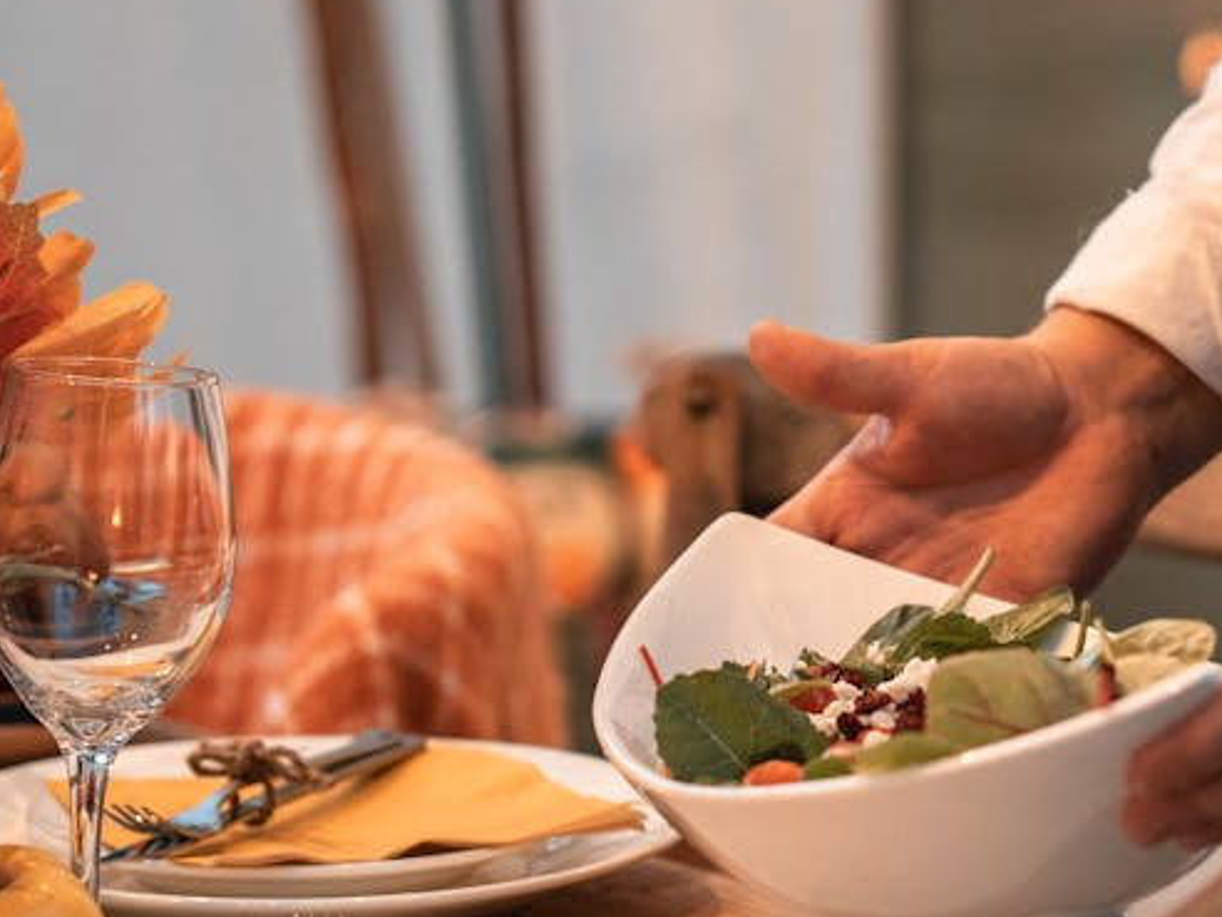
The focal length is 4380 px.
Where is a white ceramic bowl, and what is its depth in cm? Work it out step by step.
Pixel: (915, 828)
Edges: (629, 620), (1121, 910)
Apparent span = sqrt((1121 - 629)^2 + (910 - 620)^2) = 571 px
True span: about 19.5 cm
Distance from the camera = focal length * true span / apparent span = 4380 * 19.5 / 571 = 149.6 cm
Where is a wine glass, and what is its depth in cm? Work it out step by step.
Pixel: (100, 555)
Edges: (85, 883), (113, 364)
Apparent span = sqrt((113 - 85)^2 + (883 - 364)^2) = 520 px
True span: about 18.7 cm
Distance from the camera = focal length * true span / apparent span = 4380 * 18.7 / 520 = 157.5 cm
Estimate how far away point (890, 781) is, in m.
1.456
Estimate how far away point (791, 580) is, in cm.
175.5
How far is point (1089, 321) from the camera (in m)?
1.874
